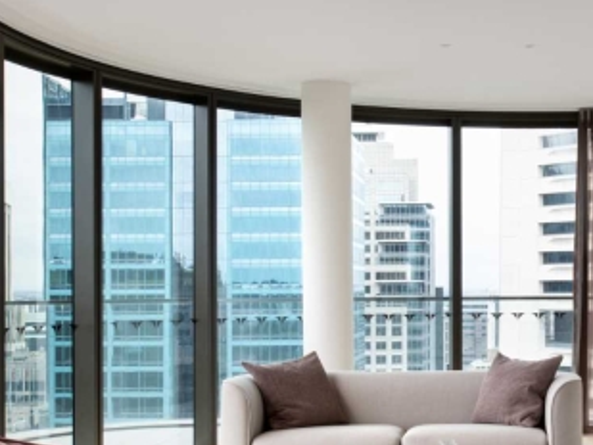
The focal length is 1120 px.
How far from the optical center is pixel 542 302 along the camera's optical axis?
28.8 feet

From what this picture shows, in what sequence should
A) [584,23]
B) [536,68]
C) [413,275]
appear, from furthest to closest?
1. [413,275]
2. [536,68]
3. [584,23]

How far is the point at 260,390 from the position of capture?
245 inches

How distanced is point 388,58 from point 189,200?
166cm

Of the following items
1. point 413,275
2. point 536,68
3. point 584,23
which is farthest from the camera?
point 413,275

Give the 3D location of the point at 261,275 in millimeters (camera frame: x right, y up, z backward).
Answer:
(-245, -370, -7813)

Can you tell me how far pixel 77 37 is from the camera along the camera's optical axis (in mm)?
6137

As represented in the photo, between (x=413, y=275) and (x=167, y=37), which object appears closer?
(x=167, y=37)

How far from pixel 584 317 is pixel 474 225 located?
3.53 feet

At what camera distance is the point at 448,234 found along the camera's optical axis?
28.5ft

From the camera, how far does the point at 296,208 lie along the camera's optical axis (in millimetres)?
7907

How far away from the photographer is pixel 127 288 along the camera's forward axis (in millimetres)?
7107

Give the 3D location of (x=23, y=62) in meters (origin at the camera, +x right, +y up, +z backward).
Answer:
(-1.53, 0.90, -6.21)

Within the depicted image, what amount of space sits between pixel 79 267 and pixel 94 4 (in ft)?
6.26

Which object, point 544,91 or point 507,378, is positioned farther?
point 544,91

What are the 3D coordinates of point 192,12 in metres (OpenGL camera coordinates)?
(-0.52, 1.05, -5.59)

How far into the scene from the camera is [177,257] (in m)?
7.39

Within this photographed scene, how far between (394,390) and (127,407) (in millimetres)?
1723

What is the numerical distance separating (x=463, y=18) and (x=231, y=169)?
2.43 metres

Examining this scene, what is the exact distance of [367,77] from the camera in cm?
740

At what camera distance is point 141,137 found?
7.23 meters

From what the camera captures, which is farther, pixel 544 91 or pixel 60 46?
pixel 544 91

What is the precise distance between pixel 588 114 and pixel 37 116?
4.40 m
